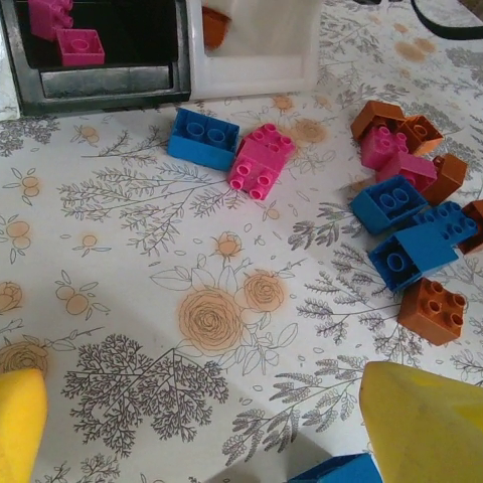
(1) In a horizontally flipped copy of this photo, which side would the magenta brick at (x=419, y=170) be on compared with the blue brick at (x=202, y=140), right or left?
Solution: left
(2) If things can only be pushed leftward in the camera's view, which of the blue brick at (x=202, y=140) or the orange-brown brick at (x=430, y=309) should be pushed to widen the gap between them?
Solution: the blue brick
